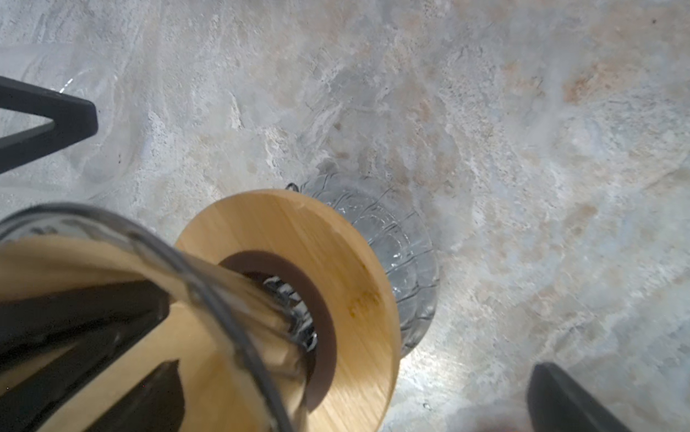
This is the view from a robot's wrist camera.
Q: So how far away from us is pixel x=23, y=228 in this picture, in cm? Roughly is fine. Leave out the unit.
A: 8
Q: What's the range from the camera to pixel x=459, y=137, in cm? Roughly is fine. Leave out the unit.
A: 21
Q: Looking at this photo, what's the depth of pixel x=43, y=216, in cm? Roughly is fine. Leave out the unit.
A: 8
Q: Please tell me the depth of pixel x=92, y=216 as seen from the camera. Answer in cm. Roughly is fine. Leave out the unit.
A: 8
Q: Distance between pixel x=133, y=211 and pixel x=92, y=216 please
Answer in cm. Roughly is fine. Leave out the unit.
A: 27
